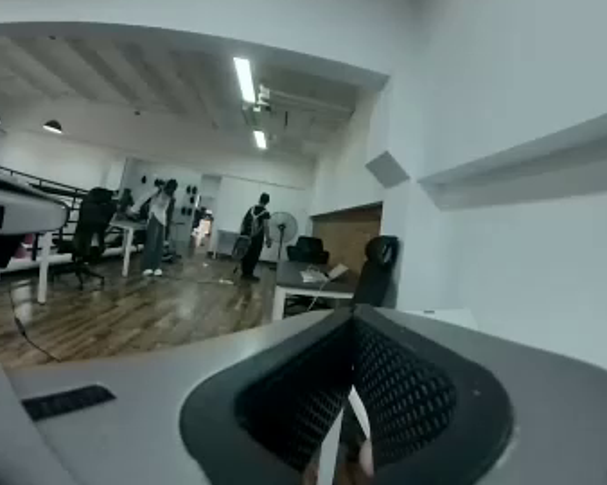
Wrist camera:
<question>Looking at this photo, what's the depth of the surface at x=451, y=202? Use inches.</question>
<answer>48.3</answer>
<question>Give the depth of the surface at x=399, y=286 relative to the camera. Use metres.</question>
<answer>1.348</answer>
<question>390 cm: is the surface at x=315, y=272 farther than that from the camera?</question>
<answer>no</answer>
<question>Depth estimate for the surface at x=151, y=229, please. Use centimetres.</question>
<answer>417.8</answer>
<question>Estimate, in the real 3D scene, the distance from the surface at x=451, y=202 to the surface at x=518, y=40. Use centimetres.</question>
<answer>81.5</answer>
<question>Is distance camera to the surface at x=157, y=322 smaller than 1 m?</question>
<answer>no</answer>
